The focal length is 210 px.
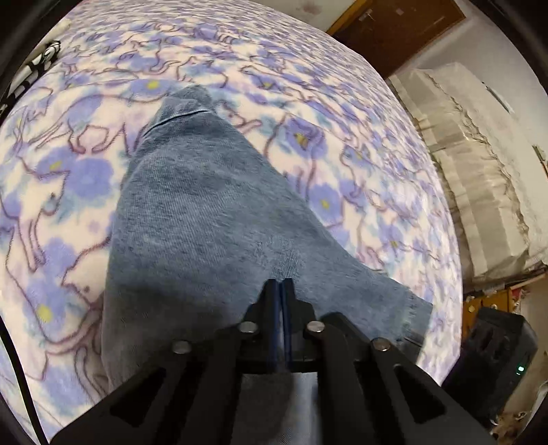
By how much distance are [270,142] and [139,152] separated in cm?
11.8

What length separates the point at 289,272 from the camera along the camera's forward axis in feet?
0.424

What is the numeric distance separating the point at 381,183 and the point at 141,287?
313 mm

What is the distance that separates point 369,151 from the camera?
300 millimetres

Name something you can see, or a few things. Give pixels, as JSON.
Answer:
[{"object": "folded jeans", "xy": [212, 219]}]

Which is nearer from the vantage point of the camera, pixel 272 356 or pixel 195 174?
pixel 272 356

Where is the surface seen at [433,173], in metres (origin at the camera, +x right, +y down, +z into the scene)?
(0.457, -0.168, 0.457)

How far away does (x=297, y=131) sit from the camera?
20.7 centimetres

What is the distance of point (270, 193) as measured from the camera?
0.136m

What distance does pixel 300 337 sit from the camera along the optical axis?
0.237ft

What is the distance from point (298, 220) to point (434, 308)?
12.14 inches

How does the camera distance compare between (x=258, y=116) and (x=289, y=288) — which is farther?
(x=258, y=116)

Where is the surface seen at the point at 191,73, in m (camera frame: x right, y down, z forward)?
(-0.096, -0.188, 0.185)

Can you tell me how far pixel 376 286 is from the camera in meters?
0.163

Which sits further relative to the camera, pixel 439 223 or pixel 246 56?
pixel 439 223

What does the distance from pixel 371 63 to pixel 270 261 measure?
2.771 meters

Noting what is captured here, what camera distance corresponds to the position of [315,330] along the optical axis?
0.236ft

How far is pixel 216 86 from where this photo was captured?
7.47 inches
